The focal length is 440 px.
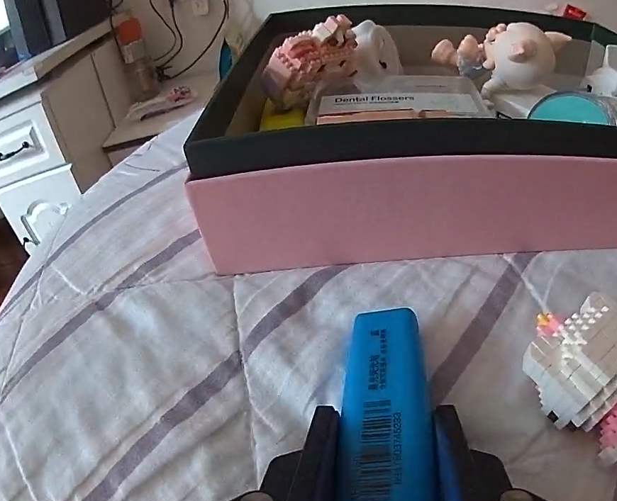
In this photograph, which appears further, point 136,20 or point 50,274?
point 136,20

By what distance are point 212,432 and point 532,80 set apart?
0.233 metres

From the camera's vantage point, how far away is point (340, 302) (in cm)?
15.7

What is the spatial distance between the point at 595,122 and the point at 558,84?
0.199 meters

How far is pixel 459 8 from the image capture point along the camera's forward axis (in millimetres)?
304

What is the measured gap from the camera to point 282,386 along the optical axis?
133 millimetres

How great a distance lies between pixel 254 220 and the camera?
0.161 meters

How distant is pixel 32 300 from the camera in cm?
18.5

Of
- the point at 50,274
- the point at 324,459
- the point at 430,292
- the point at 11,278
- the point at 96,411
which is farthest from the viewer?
the point at 11,278

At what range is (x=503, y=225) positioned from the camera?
0.517 ft

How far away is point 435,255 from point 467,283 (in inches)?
0.74

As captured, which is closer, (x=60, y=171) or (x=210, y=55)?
(x=60, y=171)

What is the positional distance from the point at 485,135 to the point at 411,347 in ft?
0.248

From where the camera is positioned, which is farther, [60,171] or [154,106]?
[154,106]

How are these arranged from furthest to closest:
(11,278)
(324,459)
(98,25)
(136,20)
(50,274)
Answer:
(11,278), (136,20), (98,25), (50,274), (324,459)

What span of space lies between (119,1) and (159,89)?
1.158 ft

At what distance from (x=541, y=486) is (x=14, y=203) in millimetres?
1252

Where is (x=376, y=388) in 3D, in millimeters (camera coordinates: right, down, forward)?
(18, 37, 112)

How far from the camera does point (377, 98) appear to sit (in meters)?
0.207

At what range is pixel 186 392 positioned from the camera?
135 mm

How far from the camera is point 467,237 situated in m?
0.162

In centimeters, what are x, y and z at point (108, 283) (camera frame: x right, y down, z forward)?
(-9.1, 1.2, 18.2)

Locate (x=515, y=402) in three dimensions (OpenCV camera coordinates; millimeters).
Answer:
(62, 45, 116)
